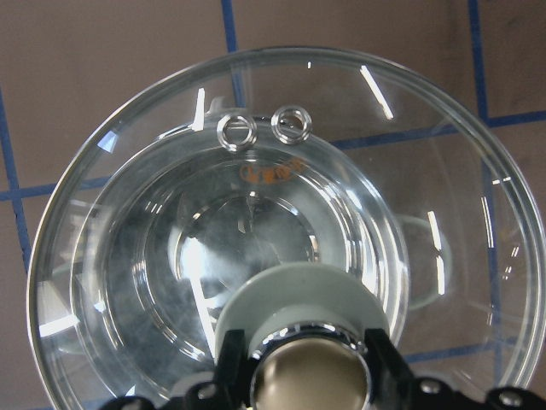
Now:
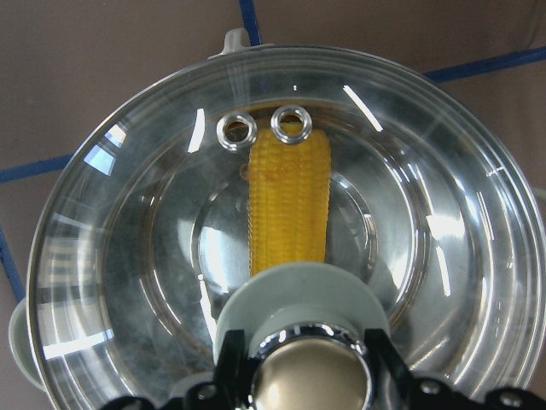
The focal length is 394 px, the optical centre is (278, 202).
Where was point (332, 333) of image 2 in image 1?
moved
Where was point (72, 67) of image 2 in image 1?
[104, 109]
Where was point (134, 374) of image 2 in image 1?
moved
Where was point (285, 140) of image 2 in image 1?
moved
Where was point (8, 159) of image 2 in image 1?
[43, 176]
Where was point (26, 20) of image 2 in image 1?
[74, 72]
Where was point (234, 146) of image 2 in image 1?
moved
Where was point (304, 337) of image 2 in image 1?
moved
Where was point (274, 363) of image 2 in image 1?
moved
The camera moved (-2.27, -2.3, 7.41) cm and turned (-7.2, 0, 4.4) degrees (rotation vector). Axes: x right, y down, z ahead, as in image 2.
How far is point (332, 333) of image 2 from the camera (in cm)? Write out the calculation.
Same point in image 1: it moved, so can't triangulate
Estimated depth ≈ 13.8 cm
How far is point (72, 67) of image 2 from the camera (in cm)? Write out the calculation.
Same point in image 1: (104, 109)
Lens distortion: small
With the camera's turn undone = (104, 109) rotated by (7.2, 0, -4.4) degrees = (89, 69)
Shift in x = 89 − 72 = 17 px
Pixels from centre = 89 − 278 = -189 px
Depth = (focal length × move right − pixels from centre × move ahead) / shift = (394 × (-2.27) − (-189) × 7.41) / 17 = (-894.38 − (-1400.49)) / 17 = 506.11 / 17 = 29.8 cm
